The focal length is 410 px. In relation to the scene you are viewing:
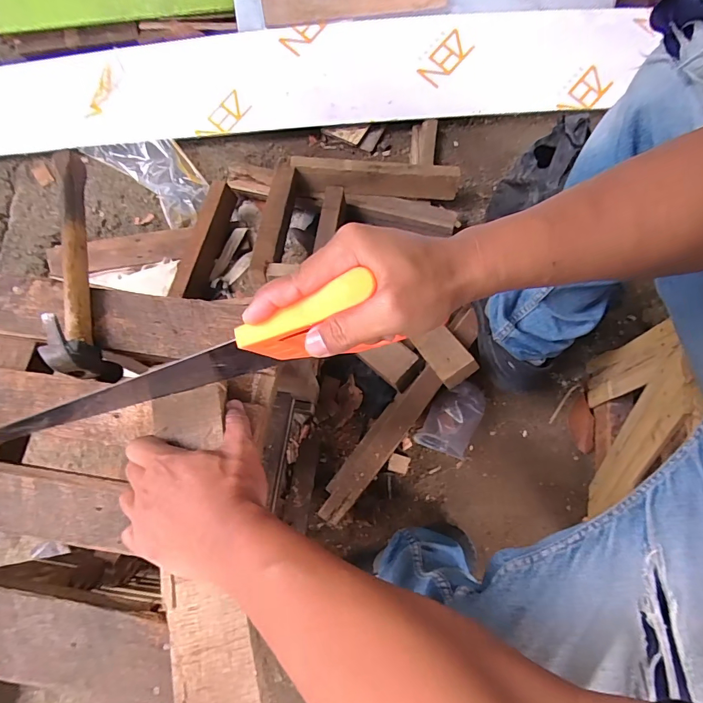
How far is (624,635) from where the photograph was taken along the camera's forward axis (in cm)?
25.5

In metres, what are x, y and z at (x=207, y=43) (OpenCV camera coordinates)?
(-0.320, -0.685, 0.936)

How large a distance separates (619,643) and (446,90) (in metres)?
1.035

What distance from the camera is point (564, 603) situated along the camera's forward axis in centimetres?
27.6

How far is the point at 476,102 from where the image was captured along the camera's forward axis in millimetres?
950

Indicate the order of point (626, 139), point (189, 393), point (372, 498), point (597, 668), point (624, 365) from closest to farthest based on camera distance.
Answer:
point (597, 668) → point (189, 393) → point (626, 139) → point (624, 365) → point (372, 498)

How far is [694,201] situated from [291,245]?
74.7 centimetres

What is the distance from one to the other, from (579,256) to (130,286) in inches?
30.43

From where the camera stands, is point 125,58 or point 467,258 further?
point 125,58

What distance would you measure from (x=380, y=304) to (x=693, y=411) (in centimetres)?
46.5

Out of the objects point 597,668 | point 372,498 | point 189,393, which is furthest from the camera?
point 372,498

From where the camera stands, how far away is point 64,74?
0.933 metres

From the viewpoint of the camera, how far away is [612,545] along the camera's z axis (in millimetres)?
305

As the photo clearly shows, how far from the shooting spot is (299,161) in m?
0.801

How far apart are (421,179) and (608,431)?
573mm

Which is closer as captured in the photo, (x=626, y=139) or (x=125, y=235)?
(x=626, y=139)

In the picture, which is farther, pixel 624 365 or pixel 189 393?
pixel 624 365

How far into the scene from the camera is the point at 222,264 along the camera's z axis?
0.852 meters

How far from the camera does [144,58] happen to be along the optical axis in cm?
93.0

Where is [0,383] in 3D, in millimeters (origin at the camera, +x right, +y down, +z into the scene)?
(-333, 30, 393)

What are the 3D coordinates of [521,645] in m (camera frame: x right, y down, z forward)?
(0.108, 0.187, 0.258)

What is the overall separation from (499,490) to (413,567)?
0.282 m

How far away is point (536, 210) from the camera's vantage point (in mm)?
269
